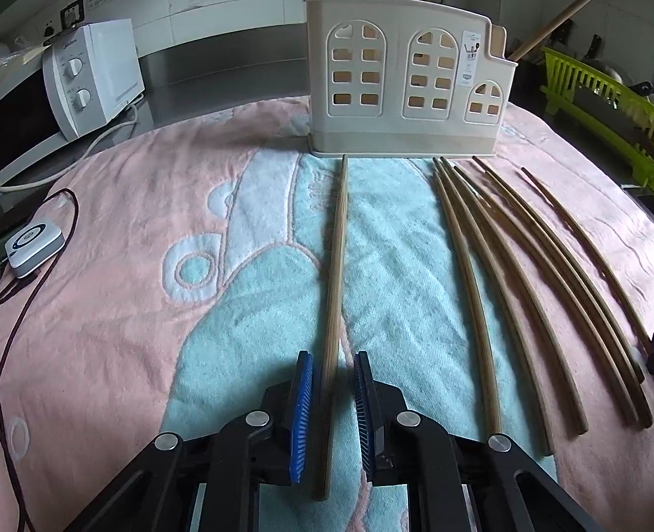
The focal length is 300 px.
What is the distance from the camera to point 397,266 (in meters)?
0.163

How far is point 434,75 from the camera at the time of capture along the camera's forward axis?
0.198m

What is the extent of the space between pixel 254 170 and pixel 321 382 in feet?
0.605

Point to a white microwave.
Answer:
[54,111]

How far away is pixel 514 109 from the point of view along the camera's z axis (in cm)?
40.4

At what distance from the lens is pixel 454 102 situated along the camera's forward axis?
218mm

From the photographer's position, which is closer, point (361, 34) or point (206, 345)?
point (206, 345)

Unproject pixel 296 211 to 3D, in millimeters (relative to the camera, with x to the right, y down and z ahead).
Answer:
(-20, -37, 199)

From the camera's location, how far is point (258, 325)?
0.139 metres

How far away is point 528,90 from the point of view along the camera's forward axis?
658mm

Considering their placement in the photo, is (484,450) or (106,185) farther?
(106,185)

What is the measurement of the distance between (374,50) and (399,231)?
14.3cm

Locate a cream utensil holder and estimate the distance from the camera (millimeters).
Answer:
(405, 82), 203 millimeters

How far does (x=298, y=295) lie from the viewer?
151 millimetres

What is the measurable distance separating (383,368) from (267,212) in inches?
4.99

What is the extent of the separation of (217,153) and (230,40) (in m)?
0.694

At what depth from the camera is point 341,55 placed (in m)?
0.188

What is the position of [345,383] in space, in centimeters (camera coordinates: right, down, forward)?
(0.8, 4.9, 12.1)
